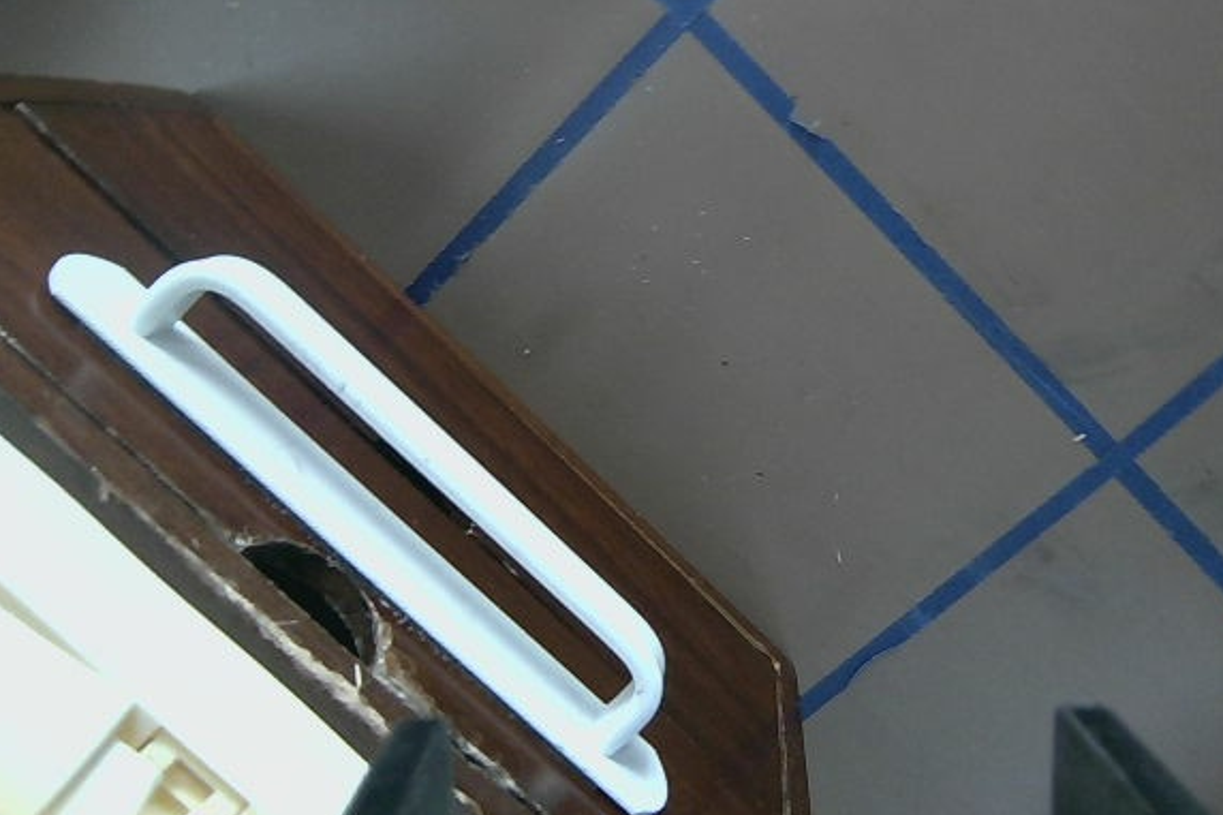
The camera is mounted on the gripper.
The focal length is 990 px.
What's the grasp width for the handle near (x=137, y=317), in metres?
0.040 m.

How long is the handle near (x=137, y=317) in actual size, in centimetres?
16.6 cm.

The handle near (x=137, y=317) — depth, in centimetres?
24.5 cm.

